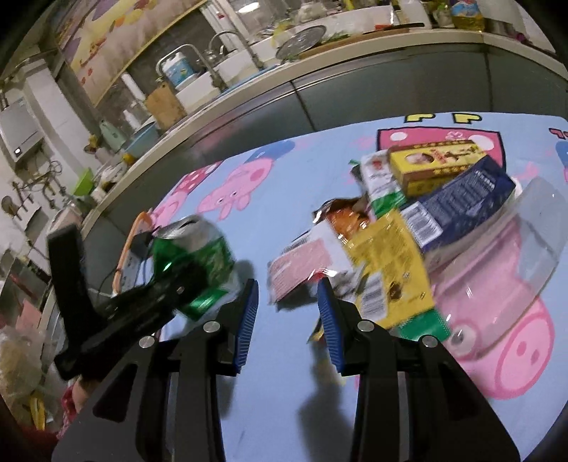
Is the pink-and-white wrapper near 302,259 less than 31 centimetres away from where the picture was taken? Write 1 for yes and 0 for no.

1

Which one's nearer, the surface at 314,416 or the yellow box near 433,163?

The surface at 314,416.

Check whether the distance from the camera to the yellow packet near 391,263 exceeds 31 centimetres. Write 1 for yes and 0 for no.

0

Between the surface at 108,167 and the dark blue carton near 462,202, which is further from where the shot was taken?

The surface at 108,167.

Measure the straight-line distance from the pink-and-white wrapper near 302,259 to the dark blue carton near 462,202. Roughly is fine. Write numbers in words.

Fourteen centimetres.

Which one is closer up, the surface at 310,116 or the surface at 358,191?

The surface at 358,191.

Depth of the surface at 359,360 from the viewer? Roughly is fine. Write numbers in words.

Six centimetres.

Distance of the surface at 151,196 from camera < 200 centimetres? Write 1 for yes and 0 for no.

1

